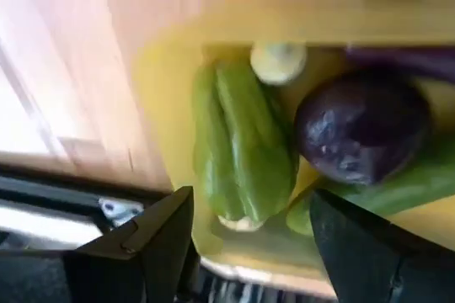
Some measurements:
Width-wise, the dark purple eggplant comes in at 0.058 m.
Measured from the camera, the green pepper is 0.150 m away.
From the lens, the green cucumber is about 0.146 m away.
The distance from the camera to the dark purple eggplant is 0.128 m.
